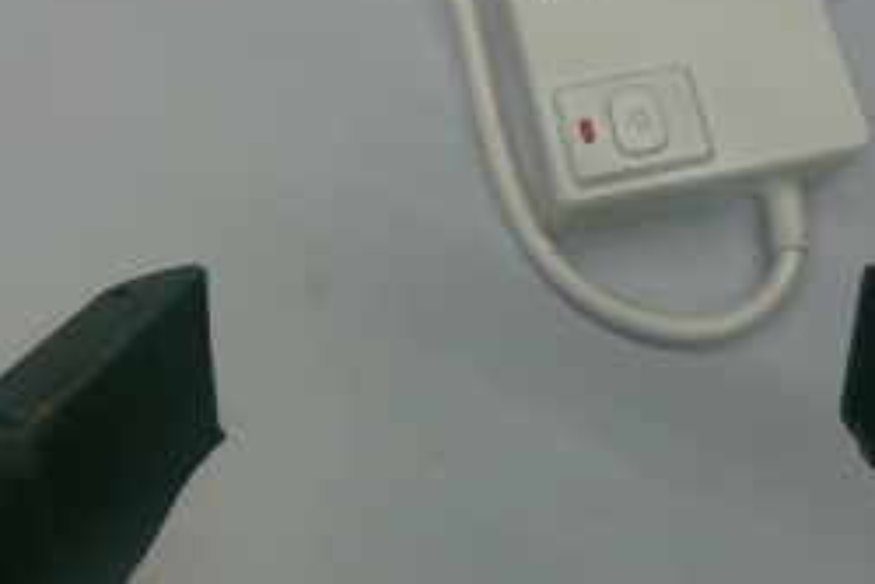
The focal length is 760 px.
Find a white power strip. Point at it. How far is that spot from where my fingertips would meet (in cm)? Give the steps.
Where the fingertips would meet: pixel (517, 299), depth ≈ 11.2 cm
White power strip: pixel (673, 36), depth ≈ 20.8 cm
Ahead = object depth - fingertip depth = 20.8 - 11.2 = 9.6 cm
Right of the fingertips ≈ 5.1 cm
Down from the fingertips ≈ -6.6 cm
Distance = sqrt(ahead^2 + right^2 + down^2) = sqrt(9.6^2 + 5.1^2 + (-6.6)^2) = 12.7 cm
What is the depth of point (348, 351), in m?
0.21
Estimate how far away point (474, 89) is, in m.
0.22
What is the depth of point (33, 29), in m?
0.24
